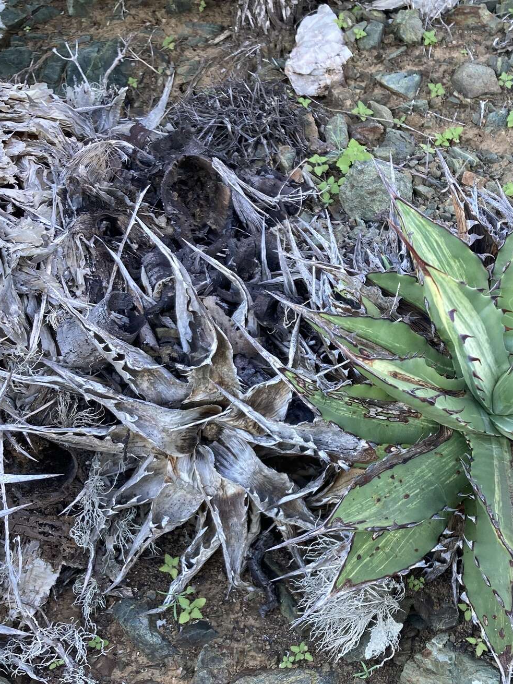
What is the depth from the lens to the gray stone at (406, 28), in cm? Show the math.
Opposite edges: (409, 8), (409, 44)
Real size across the line of sight ≈ 15.9 cm
Size in the image = 44 - 8 = 36 px
Focal length ≈ 740 px
Distance = focal length * real size / size in the image = 740 * 15.9 / 36 = 326.8 cm
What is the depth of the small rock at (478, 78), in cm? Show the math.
Opposite edges: (451, 80), (498, 80)
Real size across the line of sight ≈ 20.2 cm
Size in the image = 498 - 451 = 47 px
Distance = focal length * real size / size in the image = 740 * 20.2 / 47 = 318.0 cm
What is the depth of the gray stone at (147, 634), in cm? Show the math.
Opposite edges: (123, 598), (162, 659)
Real size across the line of sight ≈ 22.0 cm
Size in the image = sqrt((162 - 123)^2 + (659 - 598)^2) = 72 px
Distance = focal length * real size / size in the image = 740 * 22.0 / 72 = 226.1 cm
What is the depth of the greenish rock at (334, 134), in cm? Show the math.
Opposite edges: (336, 113), (336, 150)
Real size across the line of sight ≈ 15.0 cm
Size in the image = 150 - 113 = 37 px
Distance = focal length * real size / size in the image = 740 * 15.0 / 37 = 300.0 cm
